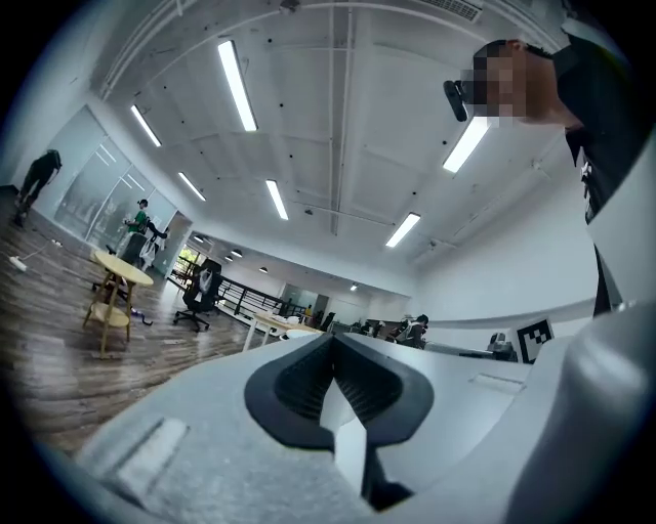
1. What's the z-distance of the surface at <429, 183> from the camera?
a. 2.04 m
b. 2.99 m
a
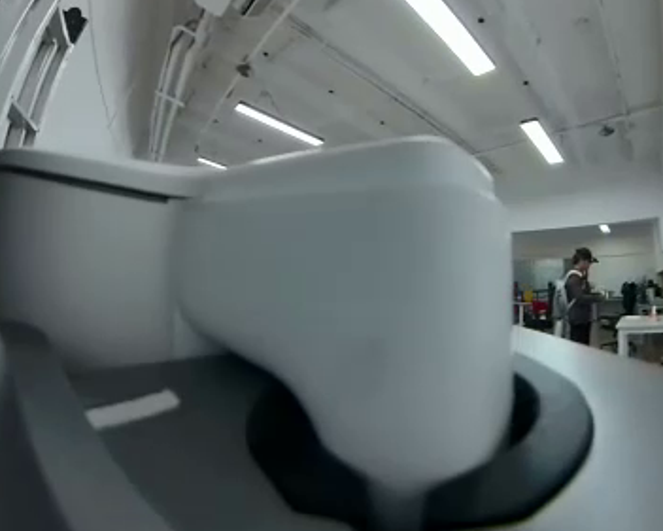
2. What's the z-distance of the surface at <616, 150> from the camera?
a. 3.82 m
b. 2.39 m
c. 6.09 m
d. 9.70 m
b
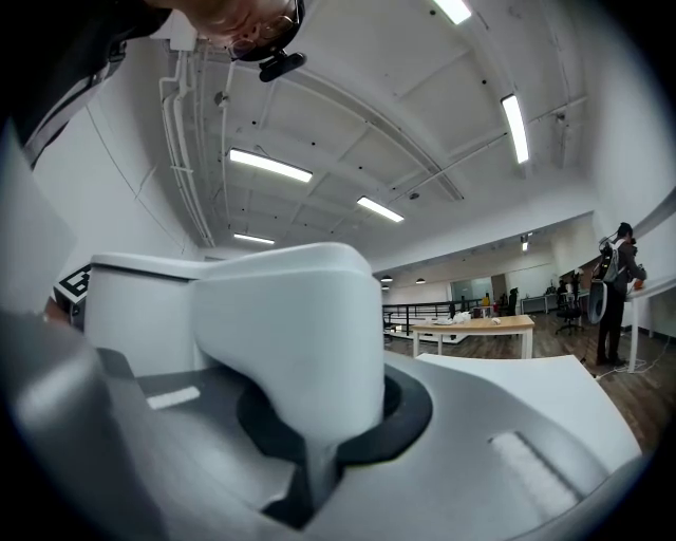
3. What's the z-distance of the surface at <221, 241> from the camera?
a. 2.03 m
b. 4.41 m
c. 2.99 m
b
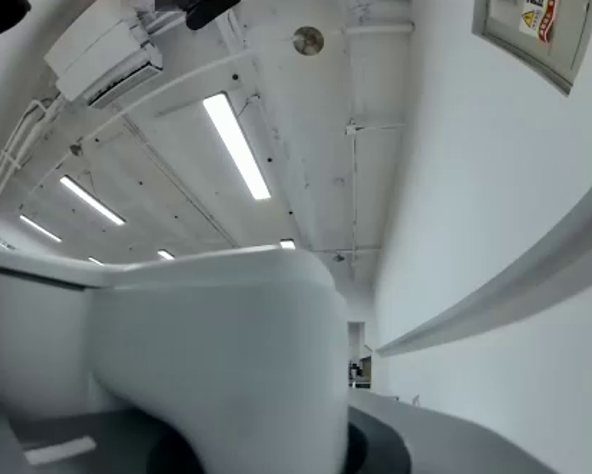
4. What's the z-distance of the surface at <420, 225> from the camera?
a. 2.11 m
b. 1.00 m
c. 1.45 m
c
